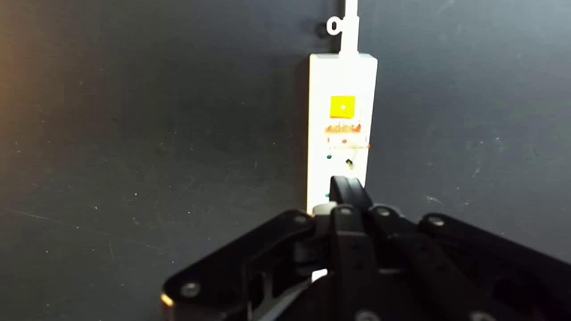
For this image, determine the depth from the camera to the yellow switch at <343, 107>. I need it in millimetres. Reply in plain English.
From the lens, the yellow switch at <343, 107> is about 287 millimetres away.
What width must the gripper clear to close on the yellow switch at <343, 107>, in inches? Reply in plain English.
From the image, the width of the yellow switch at <343, 107> is estimated at 0.8 inches.
